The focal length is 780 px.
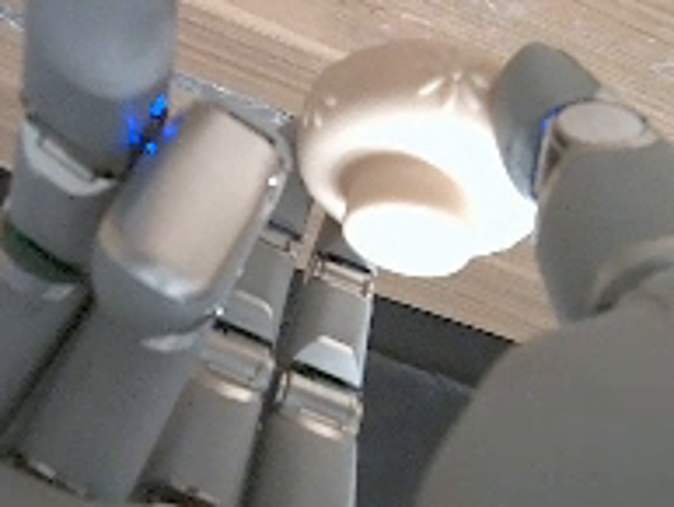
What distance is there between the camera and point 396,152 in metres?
0.137

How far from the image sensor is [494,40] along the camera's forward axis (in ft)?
1.139

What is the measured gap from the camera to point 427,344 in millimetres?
740

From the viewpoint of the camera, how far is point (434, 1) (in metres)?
0.330

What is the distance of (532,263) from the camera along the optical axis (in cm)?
57.9

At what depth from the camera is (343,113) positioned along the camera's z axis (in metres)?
0.137

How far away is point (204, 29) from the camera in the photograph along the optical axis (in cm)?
37.7
